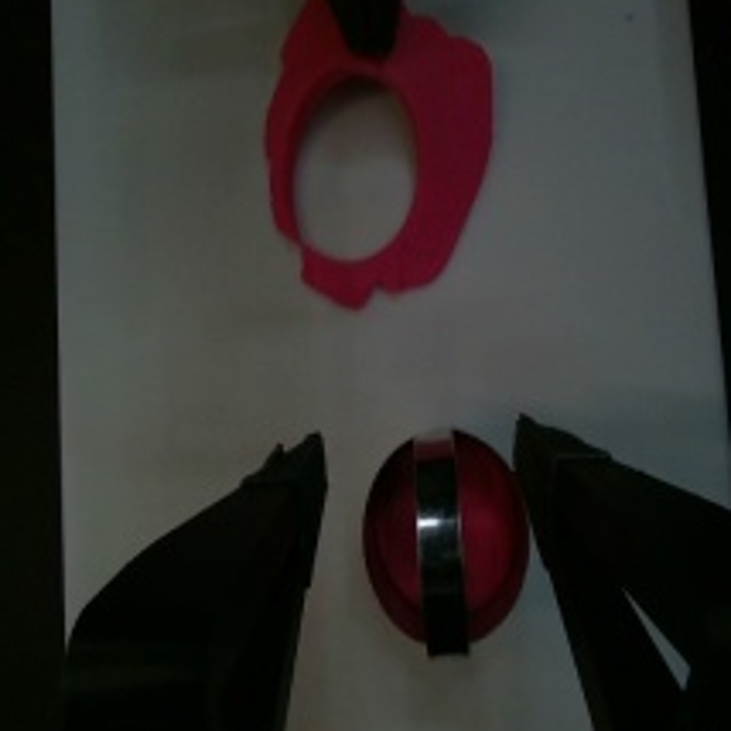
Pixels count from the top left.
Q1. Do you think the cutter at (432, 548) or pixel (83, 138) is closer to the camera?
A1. the cutter at (432, 548)

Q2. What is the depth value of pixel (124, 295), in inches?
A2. 9.1 in

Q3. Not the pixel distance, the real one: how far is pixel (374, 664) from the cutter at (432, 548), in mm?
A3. 83 mm

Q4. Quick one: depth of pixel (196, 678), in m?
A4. 0.070 m

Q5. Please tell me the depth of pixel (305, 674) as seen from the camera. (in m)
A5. 0.204 m

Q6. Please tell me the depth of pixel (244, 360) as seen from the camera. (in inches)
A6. 8.6 in

